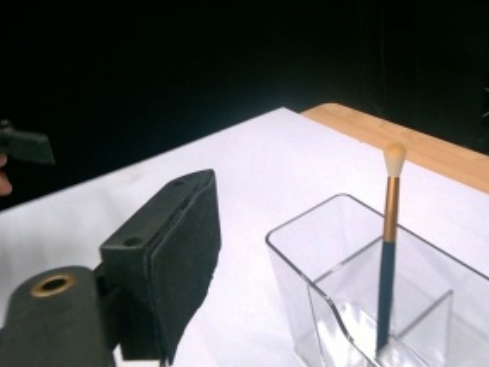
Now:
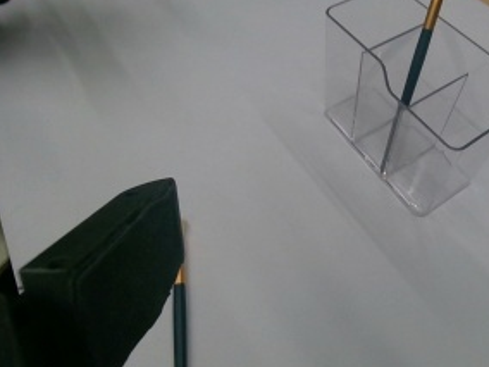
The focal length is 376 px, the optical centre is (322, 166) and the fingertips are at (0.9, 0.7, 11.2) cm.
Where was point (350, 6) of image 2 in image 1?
[294, 227]
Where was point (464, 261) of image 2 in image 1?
out of view
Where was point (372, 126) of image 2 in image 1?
out of view
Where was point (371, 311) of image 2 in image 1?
out of view
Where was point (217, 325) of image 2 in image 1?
out of view
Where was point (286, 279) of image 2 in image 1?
out of view
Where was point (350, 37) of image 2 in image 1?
[292, 268]
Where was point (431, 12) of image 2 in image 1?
[388, 223]
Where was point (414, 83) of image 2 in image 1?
[387, 313]
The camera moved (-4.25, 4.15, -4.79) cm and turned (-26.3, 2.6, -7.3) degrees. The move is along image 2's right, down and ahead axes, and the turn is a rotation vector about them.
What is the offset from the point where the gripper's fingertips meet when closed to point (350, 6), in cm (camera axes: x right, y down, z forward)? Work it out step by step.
Same point in image 1: (294, 227)
Lens distortion: small
With the camera's turn undone = (294, 227) rotated by (26.3, -2.6, 7.3) degrees = (279, 45)
Shift in x = 279 - 350 = -71 px
Pixels from centre = 279 - 322 = -43 px
Depth = (focal length * move right - pixels from centre * move ahead) / shift = (376 * (-4.25) - (-43) * (-4.79)) / (-71) = (-1598 - 205.97) / (-71) = -1803.97 / (-71) = 25.4 cm
Right of the camera = (x - centre x) * depth / focal length = (350 - 322) * 25.4 / 376 = 1.9 cm
Down from the camera = (y - centre y) * depth / focal length = (6 - 166) * 25.4 / 376 = -10.8 cm
From the fingertips = (right, down, depth) - fingertips = (1.9, -10.8, 25.4) - (0.9, 0.7, 11.2) = (1.0, -11.5, 14.2) cm
Is that point where the fingertips would close? no
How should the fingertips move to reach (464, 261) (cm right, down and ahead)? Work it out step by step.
Same point in image 1: out of view, so can't triangulate
Depth by eye ~ 26.2 cm
Right of the camera = (x - centre x) * depth / focal length = (464 - 322) * 26.2 / 376 = 9.9 cm
Down from the camera = (y - centre y) * depth / focal length = (261 - 166) * 26.2 / 376 = 6.6 cm
From the fingertips = (right, down, depth) - fingertips = (9.9, 6.6, 26.2) - (0.9, 0.7, 11.2) = (9.0, 5.9, 15.0) cm
Is that point where the fingertips would close? no
